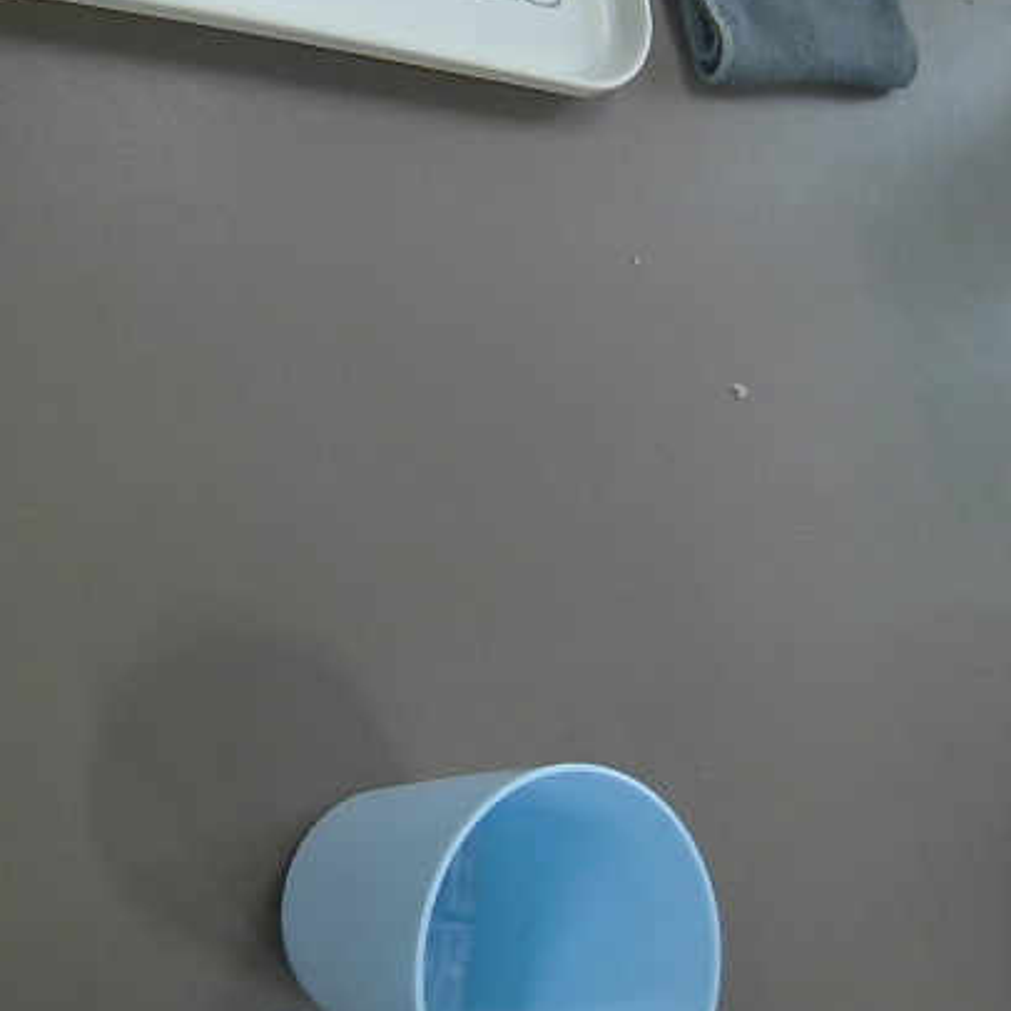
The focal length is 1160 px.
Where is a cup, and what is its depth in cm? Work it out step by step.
Pixel: (514, 925)
Opposite edges: (280, 912), (718, 912)
Size in pixels = 718 - 280 = 438 px
Actual size ≈ 10.1 cm
Depth = focal length · actual size / size in pixels = 1160 · 10.1 / 438 = 26.7 cm
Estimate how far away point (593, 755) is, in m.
0.34
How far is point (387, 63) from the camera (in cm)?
35.8
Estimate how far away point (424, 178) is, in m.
0.36
